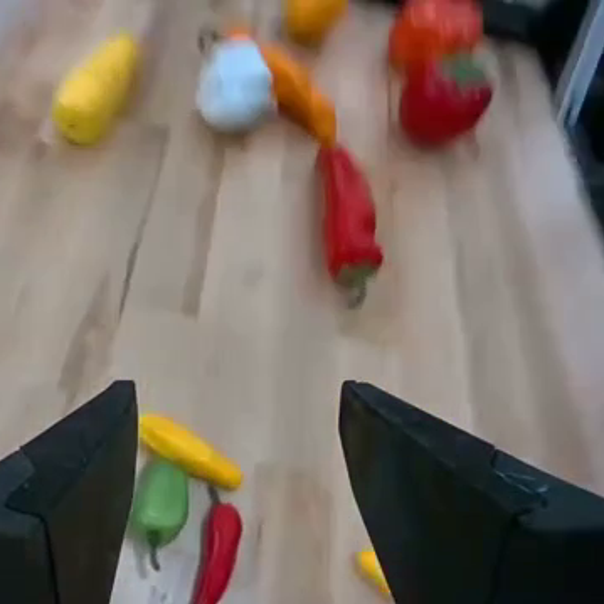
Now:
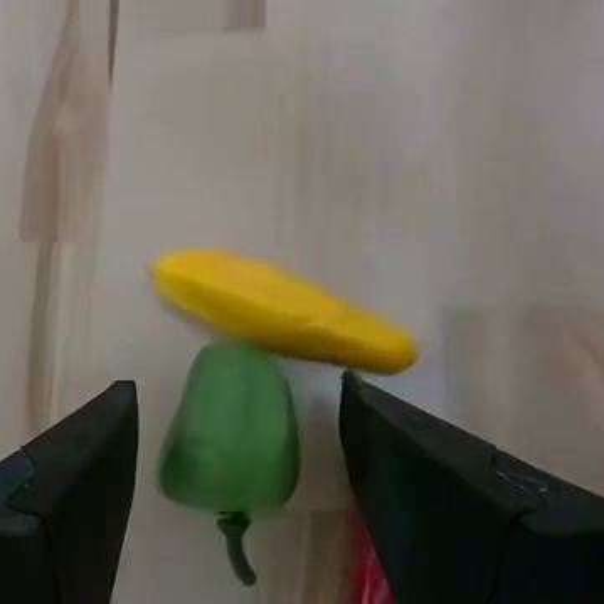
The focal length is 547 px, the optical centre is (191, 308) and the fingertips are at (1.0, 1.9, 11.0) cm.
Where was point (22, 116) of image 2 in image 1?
[70, 327]
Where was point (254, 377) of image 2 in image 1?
[174, 476]
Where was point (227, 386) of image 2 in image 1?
[161, 478]
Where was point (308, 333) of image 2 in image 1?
[198, 463]
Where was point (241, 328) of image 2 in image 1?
[170, 455]
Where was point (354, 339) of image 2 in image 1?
[216, 469]
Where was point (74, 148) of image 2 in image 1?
[94, 350]
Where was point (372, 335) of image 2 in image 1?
[224, 469]
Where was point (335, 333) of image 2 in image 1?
[209, 465]
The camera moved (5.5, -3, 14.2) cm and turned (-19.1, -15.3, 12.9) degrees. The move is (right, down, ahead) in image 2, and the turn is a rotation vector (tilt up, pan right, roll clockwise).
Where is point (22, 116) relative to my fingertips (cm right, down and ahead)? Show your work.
In image 1: (70, 327)
Lens distortion: small
With the camera's turn undone = (70, 327) rotated by (19.1, 15.3, -12.9) degrees = (203, 153)
Parallax in x = 203 − 22 = 181 px
Pixels from centre = 203 − 191 = 12 px
Depth = (focal length × move right − pixels from centre × move ahead) ÷ parallax = (547 × 5.5 − 12 × 14.2) ÷ 181 = (3008.5 − 170.4) ÷ 181 = 2838.1 ÷ 181 = 15.7 cm
Right of the camera = (x − centre x) × depth ÷ focal length = (22 − 191) × 15.7 ÷ 547 = -4.9 cm
Down from the camera = (y − centre y) × depth ÷ focal length = (116 − 308) × 15.7 ÷ 547 = -5.5 cm
Offset = (right, down, depth) − fingertips = (-4.9, -5.5, 15.7) − (1.0, 1.9, 11.0) = (-5.9, -7.4, 4.7) cm
Is that point where the fingertips would close? no
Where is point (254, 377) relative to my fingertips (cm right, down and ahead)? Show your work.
In image 1: (174, 476)
Lens distortion: small
With the camera's turn undone = (174, 476) rotated by (19.1, 15.3, -12.9) degrees = (338, 274)
Parallax in y = 274 − 377 = -103 px
Pixels from centre = 274 − 308 = -34 px
Depth = (focal length × move down − pixels from centre × move ahead) ÷ parallax = (547 × (-3) − (-34) × 14.2) ÷ (-103) = (-1641 − (-482.8)) ÷ (-103) = -1158.2 ÷ (-103) = 11.2 cm
Right of the camera = (x − centre x) × depth ÷ focal length = (254 − 191) × 11.2 ÷ 547 = 1.3 cm
Down from the camera = (y − centre y) × depth ÷ focal length = (377 − 308) × 11.2 ÷ 547 = 1.4 cm
Offset = (right, down, depth) − fingertips = (1.3, 1.4, 11.2) − (1.0, 1.9, 11.0) = (0.3, -0.5, 0.2) cm
Is that point where the fingertips would close? yes
